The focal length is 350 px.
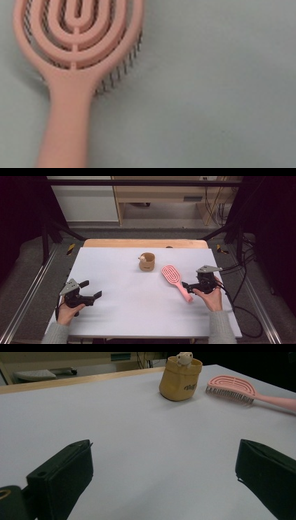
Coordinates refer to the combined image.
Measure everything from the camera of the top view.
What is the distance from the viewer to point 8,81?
0.197 meters

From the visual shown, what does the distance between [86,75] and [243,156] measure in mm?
90

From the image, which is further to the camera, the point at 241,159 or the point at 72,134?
the point at 241,159

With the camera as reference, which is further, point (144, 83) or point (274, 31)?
point (274, 31)

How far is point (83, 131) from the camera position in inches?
6.47

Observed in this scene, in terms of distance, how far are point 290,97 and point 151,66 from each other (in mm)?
79

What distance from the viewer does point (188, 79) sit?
8.30 inches

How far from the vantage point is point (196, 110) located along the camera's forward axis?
0.203 metres

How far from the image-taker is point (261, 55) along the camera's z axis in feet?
0.736

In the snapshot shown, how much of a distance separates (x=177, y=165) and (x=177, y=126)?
2.1 centimetres

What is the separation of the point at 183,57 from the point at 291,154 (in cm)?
7.5

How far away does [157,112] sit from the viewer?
0.655 feet

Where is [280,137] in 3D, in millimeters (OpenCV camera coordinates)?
(68, 27, 201)

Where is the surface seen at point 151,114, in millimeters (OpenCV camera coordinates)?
(1, 16, 198)

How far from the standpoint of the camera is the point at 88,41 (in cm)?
18.3

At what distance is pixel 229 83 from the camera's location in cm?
21.3

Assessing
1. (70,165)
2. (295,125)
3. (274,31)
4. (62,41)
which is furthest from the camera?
(274,31)
